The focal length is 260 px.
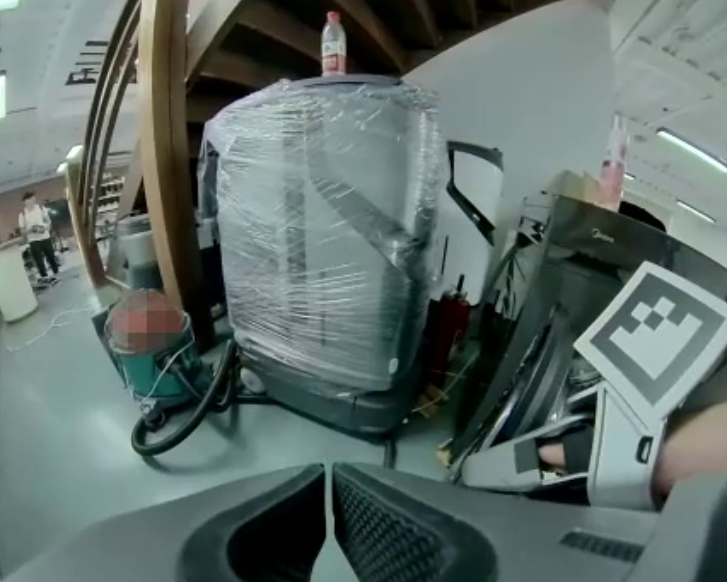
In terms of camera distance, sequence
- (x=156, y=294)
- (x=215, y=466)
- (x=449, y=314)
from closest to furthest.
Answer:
(x=215, y=466) < (x=156, y=294) < (x=449, y=314)

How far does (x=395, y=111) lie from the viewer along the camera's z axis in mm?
550

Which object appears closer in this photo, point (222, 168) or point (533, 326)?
point (533, 326)

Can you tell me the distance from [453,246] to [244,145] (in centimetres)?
107.8

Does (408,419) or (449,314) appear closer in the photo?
(408,419)

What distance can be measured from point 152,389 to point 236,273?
55.1cm

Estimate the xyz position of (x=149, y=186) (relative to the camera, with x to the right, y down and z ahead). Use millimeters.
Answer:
(-845, -475, 833)

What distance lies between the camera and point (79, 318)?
1269 mm

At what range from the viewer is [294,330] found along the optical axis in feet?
2.473

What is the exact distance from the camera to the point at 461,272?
4.554ft

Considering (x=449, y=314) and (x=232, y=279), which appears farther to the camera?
(x=449, y=314)

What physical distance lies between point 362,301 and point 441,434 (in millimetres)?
644

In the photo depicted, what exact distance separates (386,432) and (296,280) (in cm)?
63.0

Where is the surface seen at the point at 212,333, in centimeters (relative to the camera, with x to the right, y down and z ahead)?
(-78.5, 20.3, 118.5)

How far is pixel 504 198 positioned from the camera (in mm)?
1666

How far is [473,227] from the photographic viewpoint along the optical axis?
4.320 feet

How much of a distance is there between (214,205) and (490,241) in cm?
126.7

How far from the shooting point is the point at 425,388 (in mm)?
1094

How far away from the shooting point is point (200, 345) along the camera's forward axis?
1.129 metres

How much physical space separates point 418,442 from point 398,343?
0.437 meters

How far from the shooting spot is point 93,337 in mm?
1113

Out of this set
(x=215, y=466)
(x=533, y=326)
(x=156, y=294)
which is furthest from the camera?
(x=156, y=294)

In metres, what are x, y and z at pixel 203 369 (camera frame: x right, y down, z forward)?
(-0.664, 0.313, 0.908)
